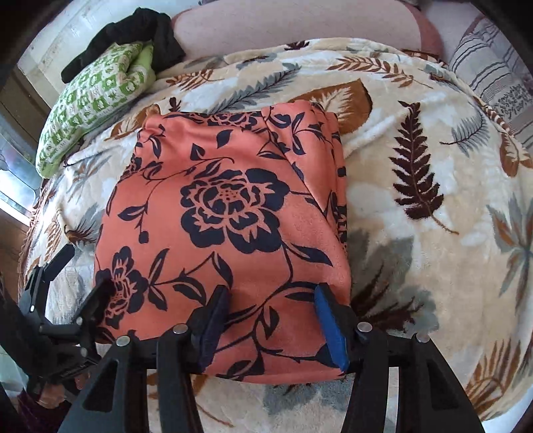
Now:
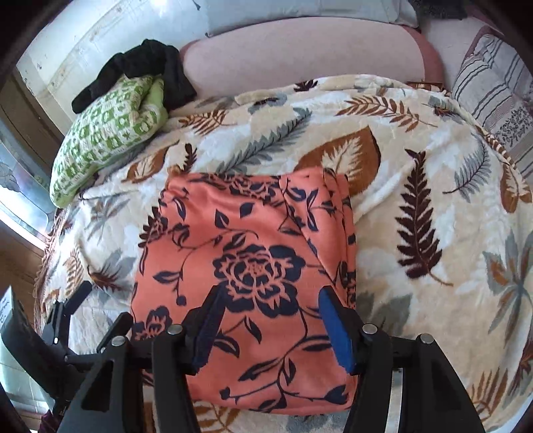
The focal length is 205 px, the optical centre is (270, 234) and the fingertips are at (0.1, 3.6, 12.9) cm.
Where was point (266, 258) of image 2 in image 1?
[242, 183]
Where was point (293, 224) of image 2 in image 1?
[276, 149]
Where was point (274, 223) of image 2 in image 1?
[254, 148]
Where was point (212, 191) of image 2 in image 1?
[189, 124]
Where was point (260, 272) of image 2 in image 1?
[233, 198]
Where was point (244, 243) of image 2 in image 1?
[218, 170]
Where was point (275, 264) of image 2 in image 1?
[253, 189]
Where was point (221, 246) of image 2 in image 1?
[192, 175]
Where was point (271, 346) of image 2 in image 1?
[246, 290]
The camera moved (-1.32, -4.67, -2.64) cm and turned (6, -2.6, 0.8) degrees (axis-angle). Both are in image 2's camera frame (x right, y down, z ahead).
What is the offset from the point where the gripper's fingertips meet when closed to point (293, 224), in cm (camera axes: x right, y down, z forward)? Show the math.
In image 1: (276, 149)
Lens distortion: too large to triangulate
Depth by eye ≈ 19.5 cm
Right of the camera = (x - centre x) * depth / focal length = (293 - 270) * 19.5 / 205 = 2.2 cm
Down from the camera = (y - centre y) * depth / focal length = (224 - 234) * 19.5 / 205 = -1.0 cm
From the fingertips = (right, down, depth) - fingertips = (2.2, -1.0, 19.5) - (0.1, 3.6, 12.9) = (2.1, -4.6, 6.6) cm
Between the fingers? no
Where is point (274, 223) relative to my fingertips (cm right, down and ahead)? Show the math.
In image 1: (254, 148)
Lens distortion: too large to triangulate
Depth by eye ≈ 19.9 cm
Right of the camera = (x - centre x) * depth / focal length = (274 - 270) * 19.9 / 205 = 0.4 cm
Down from the camera = (y - centre y) * depth / focal length = (223 - 234) * 19.9 / 205 = -1.1 cm
From the fingertips = (right, down, depth) - fingertips = (0.4, -1.1, 19.9) - (0.1, 3.6, 12.9) = (0.3, -4.7, 7.0) cm
Between the fingers? no
